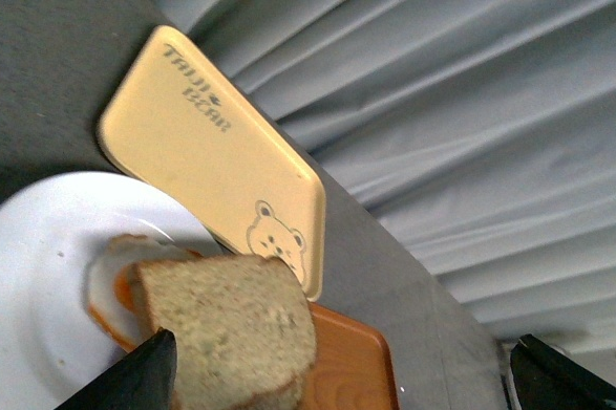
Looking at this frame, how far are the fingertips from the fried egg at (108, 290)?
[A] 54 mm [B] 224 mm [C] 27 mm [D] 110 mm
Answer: [B]
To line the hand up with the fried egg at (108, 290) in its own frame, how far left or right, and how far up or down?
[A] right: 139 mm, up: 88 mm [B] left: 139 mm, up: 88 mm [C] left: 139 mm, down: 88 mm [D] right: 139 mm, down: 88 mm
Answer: [C]
